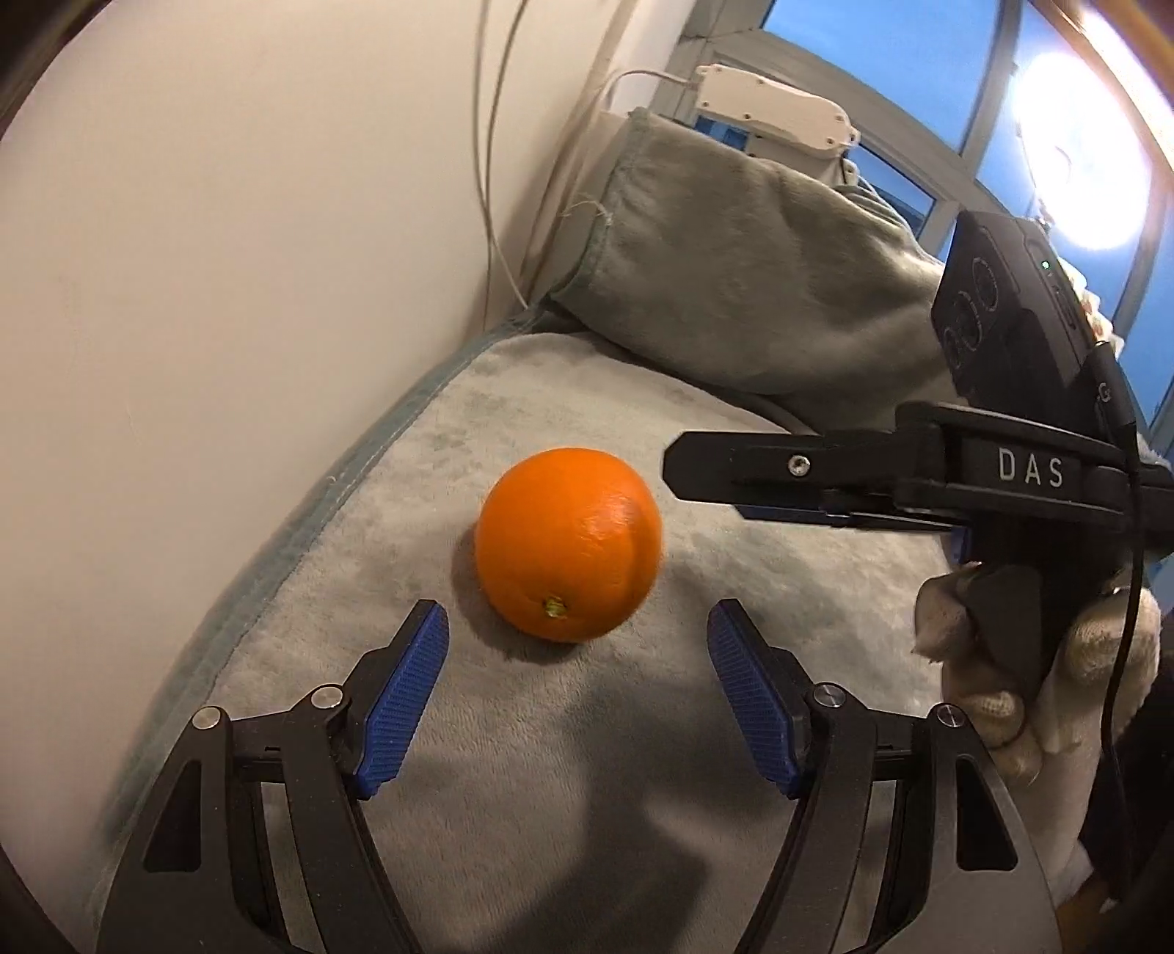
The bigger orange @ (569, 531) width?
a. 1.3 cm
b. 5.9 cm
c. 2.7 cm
b.
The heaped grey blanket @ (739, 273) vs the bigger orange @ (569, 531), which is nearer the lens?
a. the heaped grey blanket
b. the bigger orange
b.
